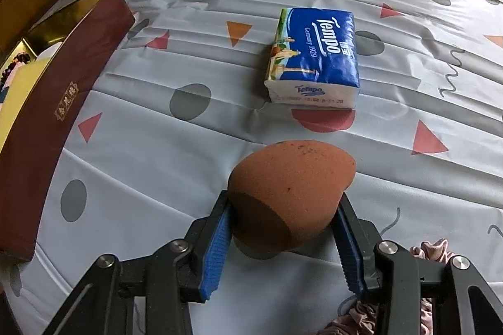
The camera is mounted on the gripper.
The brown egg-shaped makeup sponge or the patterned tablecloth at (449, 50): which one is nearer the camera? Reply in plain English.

It looks like the brown egg-shaped makeup sponge is nearer.

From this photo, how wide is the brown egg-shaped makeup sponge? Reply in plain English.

Around 5.0 cm across.

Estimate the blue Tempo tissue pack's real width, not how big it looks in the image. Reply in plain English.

It measures about 5.1 cm.

